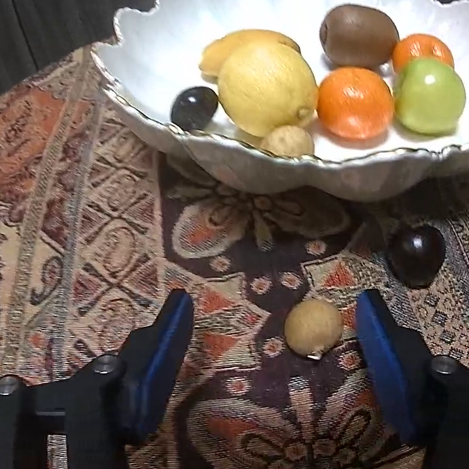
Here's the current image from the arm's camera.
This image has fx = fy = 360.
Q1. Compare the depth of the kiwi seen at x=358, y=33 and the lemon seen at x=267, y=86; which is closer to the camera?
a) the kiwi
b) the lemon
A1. b)

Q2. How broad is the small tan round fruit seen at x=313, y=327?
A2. 0.023 meters

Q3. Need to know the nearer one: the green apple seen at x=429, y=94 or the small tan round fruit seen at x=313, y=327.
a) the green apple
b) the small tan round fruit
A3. b)

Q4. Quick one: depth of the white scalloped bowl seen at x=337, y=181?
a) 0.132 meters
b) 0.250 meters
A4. a)

